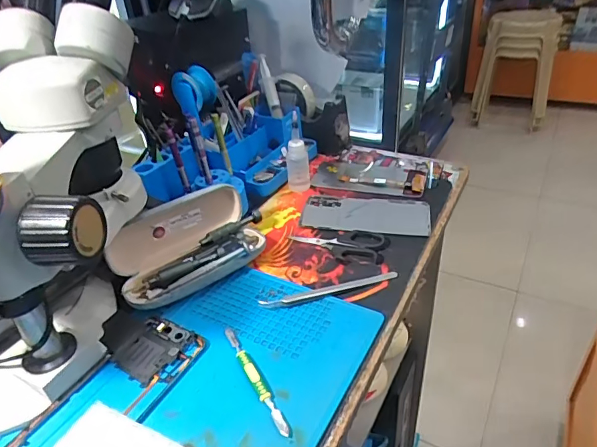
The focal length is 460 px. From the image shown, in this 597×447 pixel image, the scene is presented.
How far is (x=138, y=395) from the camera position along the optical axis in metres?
0.386

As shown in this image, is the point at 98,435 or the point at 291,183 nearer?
the point at 98,435

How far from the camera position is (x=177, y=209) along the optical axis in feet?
1.653

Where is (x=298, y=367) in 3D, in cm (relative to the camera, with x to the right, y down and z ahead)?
(0.0, 12.6, 40.2)

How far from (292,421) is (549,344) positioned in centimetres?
129.4

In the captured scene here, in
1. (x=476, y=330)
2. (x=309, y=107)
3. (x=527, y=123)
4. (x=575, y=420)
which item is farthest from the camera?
(x=527, y=123)

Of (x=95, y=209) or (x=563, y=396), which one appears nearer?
(x=95, y=209)

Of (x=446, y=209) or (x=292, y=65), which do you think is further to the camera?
(x=292, y=65)

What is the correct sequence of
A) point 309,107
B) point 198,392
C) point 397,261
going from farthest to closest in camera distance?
point 309,107 > point 397,261 > point 198,392

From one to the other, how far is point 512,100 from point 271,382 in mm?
2691

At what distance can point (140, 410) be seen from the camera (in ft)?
1.225

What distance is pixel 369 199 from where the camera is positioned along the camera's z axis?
61.4cm

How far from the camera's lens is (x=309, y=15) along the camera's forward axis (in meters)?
0.595

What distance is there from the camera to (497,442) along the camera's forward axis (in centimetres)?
104.8

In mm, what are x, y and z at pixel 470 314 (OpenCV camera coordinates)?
(515, 274, 1376)

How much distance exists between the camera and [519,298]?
1.415 m

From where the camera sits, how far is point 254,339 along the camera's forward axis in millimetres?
428

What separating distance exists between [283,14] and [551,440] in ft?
3.537

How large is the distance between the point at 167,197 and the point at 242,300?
0.192 meters

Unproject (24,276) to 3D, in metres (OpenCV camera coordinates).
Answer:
(-0.205, 0.040, 0.343)

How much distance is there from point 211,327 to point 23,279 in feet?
0.547

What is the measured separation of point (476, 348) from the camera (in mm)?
1292
